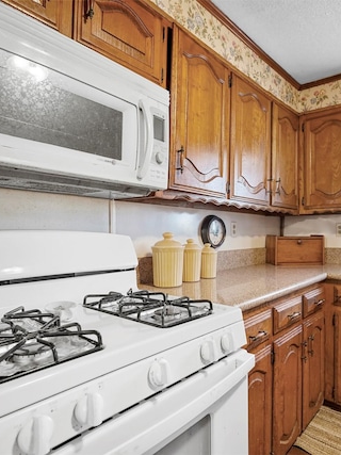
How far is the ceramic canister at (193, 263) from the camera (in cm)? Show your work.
Endpoints: (192, 239), (191, 282)
Physical size: about 22.3 cm
Apparent size = sqrt((192 - 191)^2 + (282 - 239)^2) = 43 px
Focal length: about 330 px
Depth = focal length * physical size / apparent size = 330 * 22.3 / 43 = 171.1 cm
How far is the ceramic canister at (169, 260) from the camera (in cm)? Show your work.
Endpoints: (167, 232), (167, 288)
Physical size: about 26.5 cm
Apparent size = 288 - 232 = 56 px
Depth = focal length * physical size / apparent size = 330 * 26.5 / 56 = 156.2 cm
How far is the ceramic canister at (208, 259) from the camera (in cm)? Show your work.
Endpoints: (208, 243), (207, 279)
Physical size: about 20.1 cm
Apparent size = sqrt((208 - 207)^2 + (279 - 243)^2) = 36 px
Depth = focal length * physical size / apparent size = 330 * 20.1 / 36 = 184.3 cm
